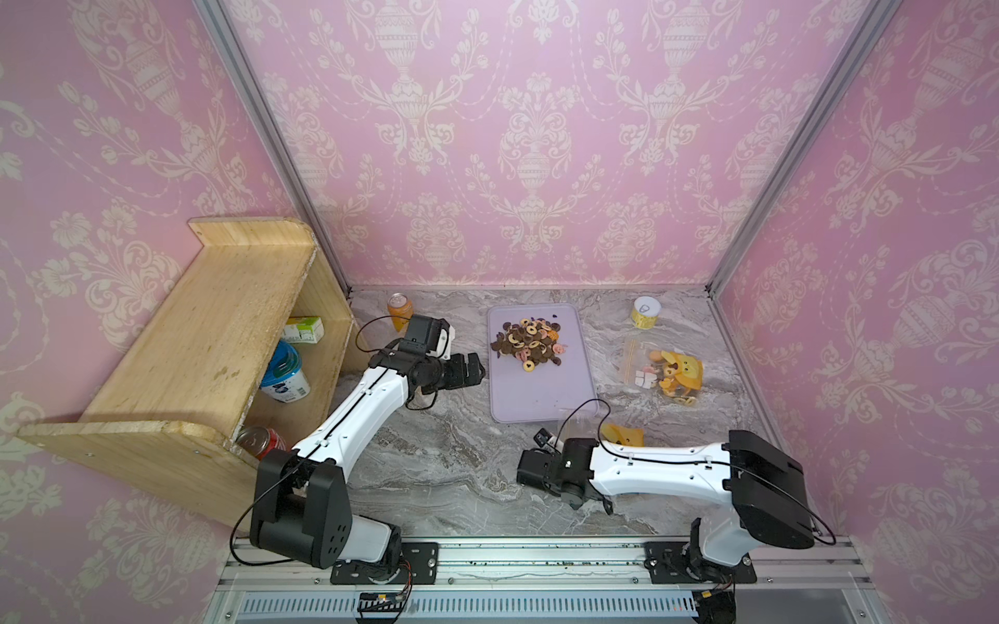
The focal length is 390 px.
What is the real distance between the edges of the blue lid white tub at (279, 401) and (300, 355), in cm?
10.2
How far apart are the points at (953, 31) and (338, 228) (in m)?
1.29
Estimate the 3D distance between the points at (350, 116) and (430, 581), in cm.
98.4
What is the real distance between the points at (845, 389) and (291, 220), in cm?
112.6
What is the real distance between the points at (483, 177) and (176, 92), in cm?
59.1
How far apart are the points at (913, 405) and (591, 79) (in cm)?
84.3
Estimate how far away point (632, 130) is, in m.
0.88
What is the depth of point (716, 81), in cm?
80.4
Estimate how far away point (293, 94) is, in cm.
83.0
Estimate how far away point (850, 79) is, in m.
0.77
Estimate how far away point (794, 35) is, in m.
0.74
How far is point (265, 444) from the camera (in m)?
0.57
